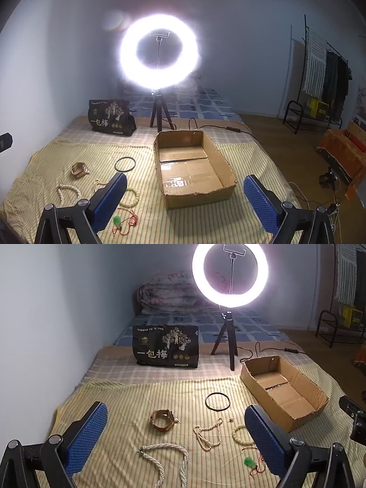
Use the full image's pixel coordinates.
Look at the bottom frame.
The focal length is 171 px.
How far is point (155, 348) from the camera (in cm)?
59.6
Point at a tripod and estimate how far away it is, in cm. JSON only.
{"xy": [230, 336], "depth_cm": 57.3}
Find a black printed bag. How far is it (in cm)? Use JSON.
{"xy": [165, 347], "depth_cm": 58.8}
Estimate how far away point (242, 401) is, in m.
0.434
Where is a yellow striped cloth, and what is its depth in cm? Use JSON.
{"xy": [118, 403], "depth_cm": 44.5}
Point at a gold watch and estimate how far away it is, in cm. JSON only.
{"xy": [162, 419], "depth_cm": 40.1}
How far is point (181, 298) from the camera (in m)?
1.258
